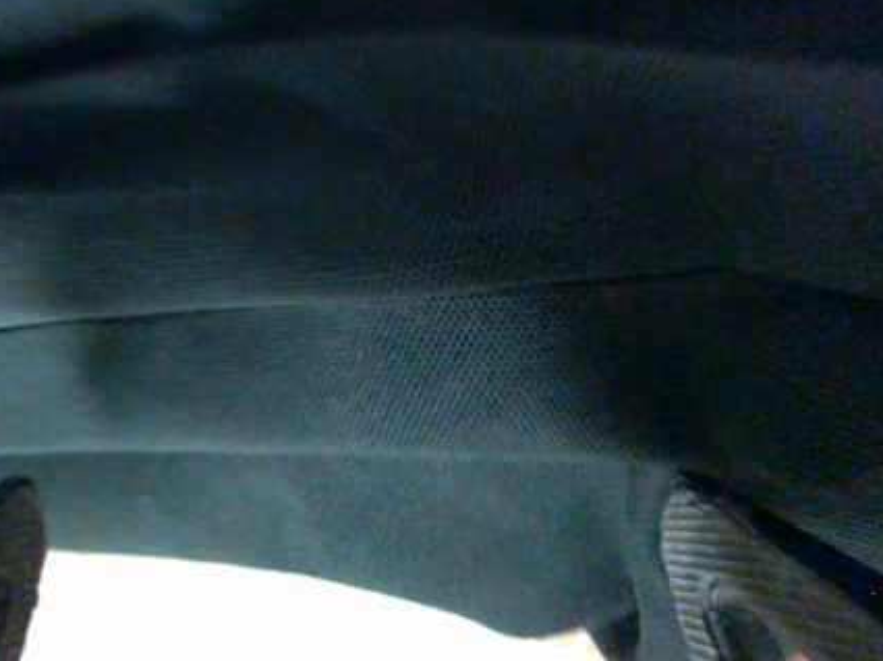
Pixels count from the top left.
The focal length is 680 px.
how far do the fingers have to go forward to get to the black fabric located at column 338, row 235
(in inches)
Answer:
approx. 0.4 inches
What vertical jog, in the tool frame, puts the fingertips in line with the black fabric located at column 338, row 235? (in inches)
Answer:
up 1.6 inches
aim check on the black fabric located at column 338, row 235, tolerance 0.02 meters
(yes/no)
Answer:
no
